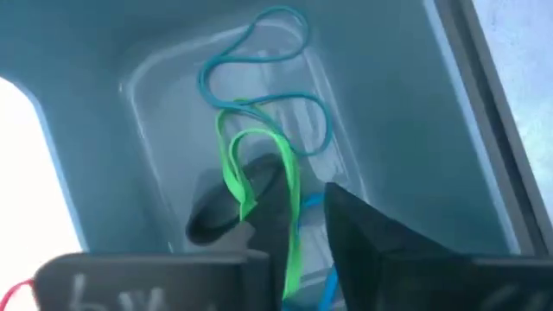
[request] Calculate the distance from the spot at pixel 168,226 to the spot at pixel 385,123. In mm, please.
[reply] About 122 millimeters, straight-line.
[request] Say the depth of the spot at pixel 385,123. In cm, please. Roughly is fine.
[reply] The spot at pixel 385,123 sits about 13 centimeters away.
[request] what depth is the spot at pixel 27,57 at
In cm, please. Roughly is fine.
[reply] 10 centimeters, roughly.
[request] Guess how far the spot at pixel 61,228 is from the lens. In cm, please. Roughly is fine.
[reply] 15 centimeters, roughly.
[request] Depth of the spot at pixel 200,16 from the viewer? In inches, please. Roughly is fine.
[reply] Roughly 6 inches from the viewpoint.
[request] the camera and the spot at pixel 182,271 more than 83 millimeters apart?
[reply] no
